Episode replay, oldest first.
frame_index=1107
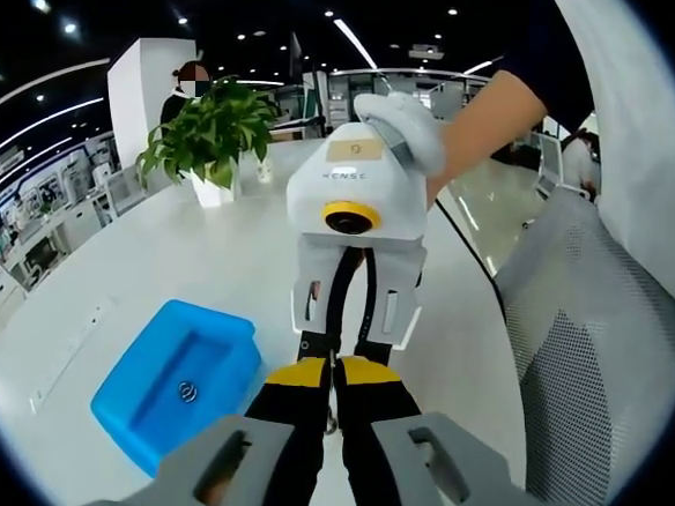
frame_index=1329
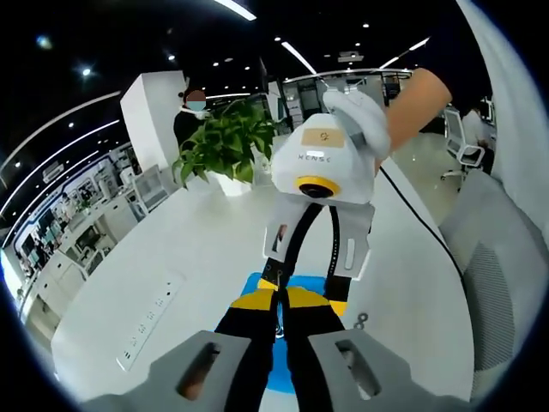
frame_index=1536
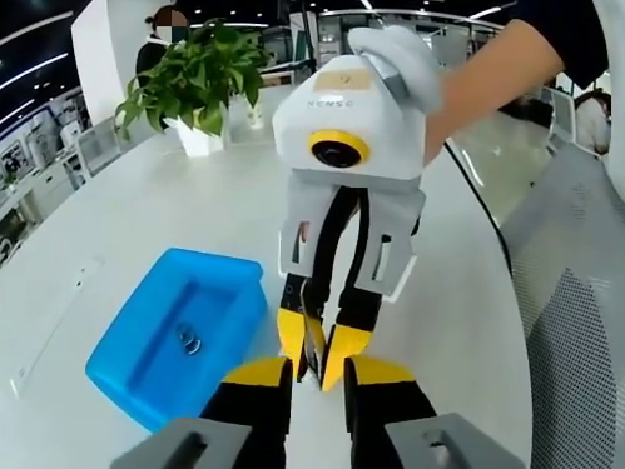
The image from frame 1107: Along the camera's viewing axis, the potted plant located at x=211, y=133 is 40.9 centimetres out.
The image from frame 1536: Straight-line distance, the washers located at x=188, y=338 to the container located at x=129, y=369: 7.5 centimetres.
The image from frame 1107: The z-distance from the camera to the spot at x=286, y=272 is 34.3 centimetres.
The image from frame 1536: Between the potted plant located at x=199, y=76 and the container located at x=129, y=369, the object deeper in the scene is the potted plant.
